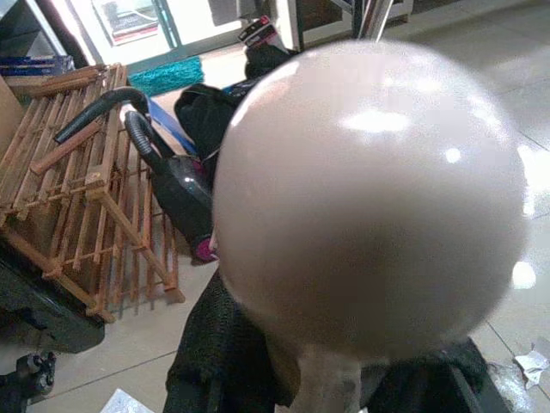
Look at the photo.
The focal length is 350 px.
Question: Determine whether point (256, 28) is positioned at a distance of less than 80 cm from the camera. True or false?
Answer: False

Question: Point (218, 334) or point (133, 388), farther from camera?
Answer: Point (133, 388)

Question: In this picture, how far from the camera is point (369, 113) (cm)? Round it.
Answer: 4 cm

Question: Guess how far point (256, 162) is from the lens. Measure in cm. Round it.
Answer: 5 cm

